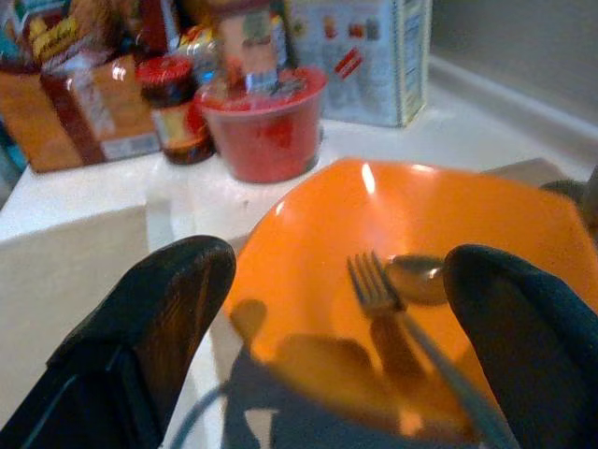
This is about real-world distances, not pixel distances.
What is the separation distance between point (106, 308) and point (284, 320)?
151mm

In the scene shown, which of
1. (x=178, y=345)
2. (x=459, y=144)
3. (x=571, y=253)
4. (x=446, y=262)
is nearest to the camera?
(x=178, y=345)

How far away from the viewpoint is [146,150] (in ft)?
1.54

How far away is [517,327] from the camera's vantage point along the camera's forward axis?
7.4cm

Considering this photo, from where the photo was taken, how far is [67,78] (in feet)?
1.32

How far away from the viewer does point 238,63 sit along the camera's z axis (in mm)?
344

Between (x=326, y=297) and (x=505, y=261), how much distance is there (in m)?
0.17

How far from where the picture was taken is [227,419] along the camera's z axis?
208 mm

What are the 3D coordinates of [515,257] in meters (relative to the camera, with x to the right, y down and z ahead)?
(0.047, 0.008, 0.085)

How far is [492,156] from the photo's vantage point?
38.0 centimetres

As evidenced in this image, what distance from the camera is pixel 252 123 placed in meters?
0.34

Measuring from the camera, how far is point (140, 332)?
60 mm

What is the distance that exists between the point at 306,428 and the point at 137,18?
40.8cm

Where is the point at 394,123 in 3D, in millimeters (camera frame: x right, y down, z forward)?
(108, -116, 447)

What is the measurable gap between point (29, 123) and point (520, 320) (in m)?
0.51

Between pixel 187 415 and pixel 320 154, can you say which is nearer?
pixel 187 415

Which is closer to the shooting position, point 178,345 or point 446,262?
point 178,345

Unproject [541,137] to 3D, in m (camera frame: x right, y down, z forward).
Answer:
(0.238, -0.086, 0.378)

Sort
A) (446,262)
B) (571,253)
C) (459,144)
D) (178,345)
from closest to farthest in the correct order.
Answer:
(178,345) → (446,262) → (571,253) → (459,144)

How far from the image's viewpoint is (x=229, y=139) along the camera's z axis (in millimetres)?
362

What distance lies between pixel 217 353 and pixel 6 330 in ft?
0.55

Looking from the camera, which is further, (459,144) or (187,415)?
(459,144)

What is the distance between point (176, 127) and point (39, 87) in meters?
0.15
